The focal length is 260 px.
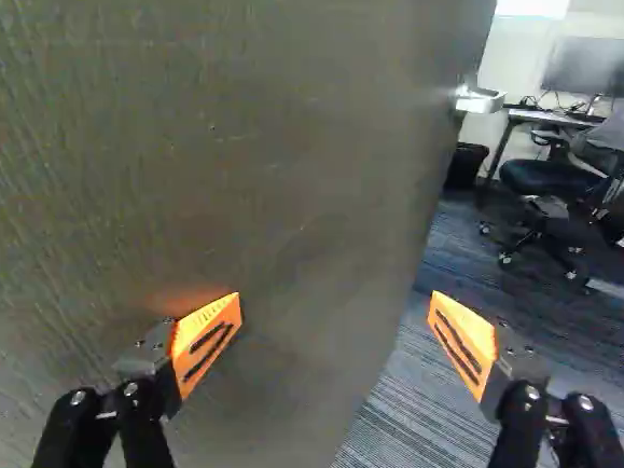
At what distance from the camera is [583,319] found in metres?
1.189

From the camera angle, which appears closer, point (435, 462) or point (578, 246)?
point (435, 462)

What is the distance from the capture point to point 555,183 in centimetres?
130.0

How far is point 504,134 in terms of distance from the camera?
88.28 inches

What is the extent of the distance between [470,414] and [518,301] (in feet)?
2.484

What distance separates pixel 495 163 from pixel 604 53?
1.007m

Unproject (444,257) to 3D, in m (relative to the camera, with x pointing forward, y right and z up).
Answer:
(1.642, 0.874, -0.154)

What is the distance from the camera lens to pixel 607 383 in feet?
3.027

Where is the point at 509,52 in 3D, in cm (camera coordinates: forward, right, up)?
(208.0, 166.9, 154.1)

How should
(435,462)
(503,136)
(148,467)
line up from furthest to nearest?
1. (503,136)
2. (435,462)
3. (148,467)

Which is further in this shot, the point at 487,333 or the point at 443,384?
the point at 443,384

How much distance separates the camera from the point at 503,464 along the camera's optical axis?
0.074 m

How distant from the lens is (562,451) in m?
0.089

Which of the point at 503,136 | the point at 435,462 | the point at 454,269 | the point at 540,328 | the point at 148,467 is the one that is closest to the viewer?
the point at 148,467

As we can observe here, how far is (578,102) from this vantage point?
1946 mm

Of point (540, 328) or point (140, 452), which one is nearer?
point (140, 452)

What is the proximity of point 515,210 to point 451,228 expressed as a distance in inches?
30.17

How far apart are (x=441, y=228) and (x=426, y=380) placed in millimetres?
1269

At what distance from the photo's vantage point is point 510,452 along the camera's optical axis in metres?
0.076

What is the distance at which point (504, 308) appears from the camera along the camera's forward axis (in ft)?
4.155

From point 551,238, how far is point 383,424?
182.8 centimetres

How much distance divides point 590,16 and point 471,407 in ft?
9.271

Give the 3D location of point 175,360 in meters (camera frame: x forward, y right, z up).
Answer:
(0.121, -0.064, -0.059)
